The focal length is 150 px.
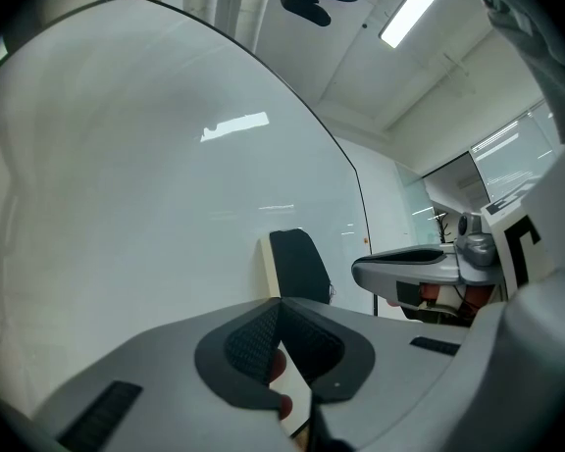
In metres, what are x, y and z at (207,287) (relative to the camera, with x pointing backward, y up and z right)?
(-0.128, -0.060, -0.072)

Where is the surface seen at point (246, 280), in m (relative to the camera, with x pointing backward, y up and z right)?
(-0.162, -0.063, -0.041)

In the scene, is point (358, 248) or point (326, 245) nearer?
point (326, 245)

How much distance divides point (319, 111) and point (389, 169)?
1333 mm

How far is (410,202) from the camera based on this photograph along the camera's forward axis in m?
1.655

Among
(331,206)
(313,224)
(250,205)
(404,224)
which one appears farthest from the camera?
(404,224)

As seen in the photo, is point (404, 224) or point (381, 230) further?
point (404, 224)

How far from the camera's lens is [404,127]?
204.2cm

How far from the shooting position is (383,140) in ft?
7.414

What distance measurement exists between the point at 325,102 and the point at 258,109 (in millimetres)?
2563

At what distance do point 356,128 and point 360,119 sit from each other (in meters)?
0.354

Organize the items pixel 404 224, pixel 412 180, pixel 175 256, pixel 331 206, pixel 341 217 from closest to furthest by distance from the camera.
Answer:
pixel 175 256 < pixel 331 206 < pixel 341 217 < pixel 404 224 < pixel 412 180

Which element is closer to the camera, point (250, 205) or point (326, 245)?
point (250, 205)

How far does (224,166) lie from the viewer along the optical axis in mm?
166

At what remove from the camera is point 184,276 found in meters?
0.115

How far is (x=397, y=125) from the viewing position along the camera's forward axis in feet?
7.024

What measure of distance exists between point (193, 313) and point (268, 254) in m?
0.107

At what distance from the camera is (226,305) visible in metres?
0.138

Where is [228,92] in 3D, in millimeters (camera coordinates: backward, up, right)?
(-185, 220, -91)

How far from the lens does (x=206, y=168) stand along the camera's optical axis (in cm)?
14.9

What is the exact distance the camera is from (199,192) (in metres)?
0.140

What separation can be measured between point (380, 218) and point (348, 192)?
1.005m

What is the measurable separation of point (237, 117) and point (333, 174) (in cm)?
38.7
